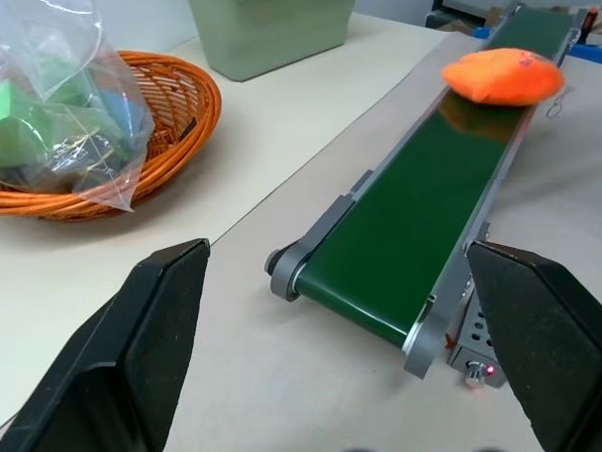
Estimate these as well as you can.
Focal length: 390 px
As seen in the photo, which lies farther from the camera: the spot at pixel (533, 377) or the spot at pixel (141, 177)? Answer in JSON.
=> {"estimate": "spot at pixel (141, 177)"}
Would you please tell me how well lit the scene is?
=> The scene is brightly lit, with some light reflecting off the glossy surfaces.
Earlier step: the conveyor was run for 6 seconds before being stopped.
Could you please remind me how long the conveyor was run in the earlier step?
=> 6 seconds
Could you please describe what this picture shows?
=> A gripper's two dark fingers frame a small green conveyor belt carrying a soft-looking orange object, with an orange wicker basket holding a clear plastic bag and a pale green container nearby on a light surface.
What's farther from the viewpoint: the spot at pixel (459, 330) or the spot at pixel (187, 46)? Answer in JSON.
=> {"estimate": "spot at pixel (187, 46)"}
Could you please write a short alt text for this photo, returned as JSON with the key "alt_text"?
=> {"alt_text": "Gripper view of a green conveyor belt with an orange object on it, beside a wicker basket"}
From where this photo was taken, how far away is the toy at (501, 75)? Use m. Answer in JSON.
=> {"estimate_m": 0.373}
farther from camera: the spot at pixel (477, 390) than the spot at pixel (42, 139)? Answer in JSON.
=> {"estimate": false}
